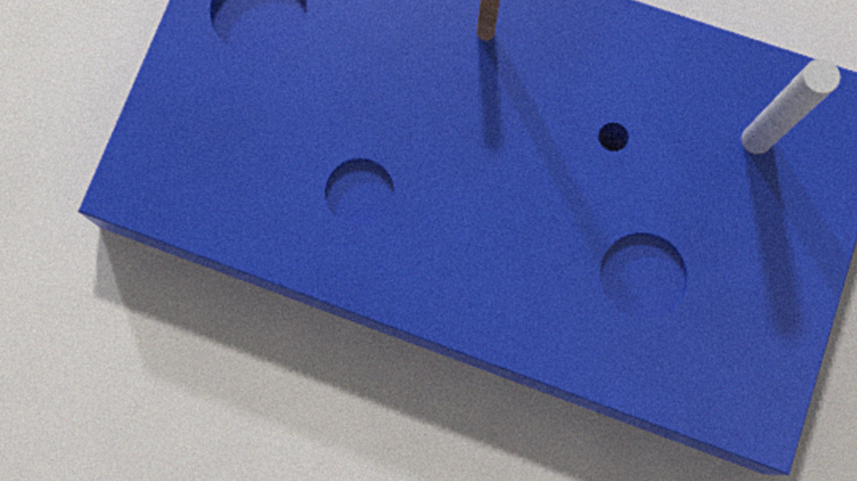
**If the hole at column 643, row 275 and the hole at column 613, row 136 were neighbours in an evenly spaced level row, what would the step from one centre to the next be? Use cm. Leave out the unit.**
3.6

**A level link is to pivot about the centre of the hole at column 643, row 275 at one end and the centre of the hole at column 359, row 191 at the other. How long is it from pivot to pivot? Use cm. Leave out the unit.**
7.4

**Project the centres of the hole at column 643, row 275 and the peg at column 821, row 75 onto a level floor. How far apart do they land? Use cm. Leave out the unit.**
4.6

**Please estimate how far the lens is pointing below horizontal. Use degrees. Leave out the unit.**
80

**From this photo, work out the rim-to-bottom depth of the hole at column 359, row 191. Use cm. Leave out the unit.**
0.3

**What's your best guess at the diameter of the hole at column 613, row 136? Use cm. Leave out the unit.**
0.8

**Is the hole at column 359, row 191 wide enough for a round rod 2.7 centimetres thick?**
nope

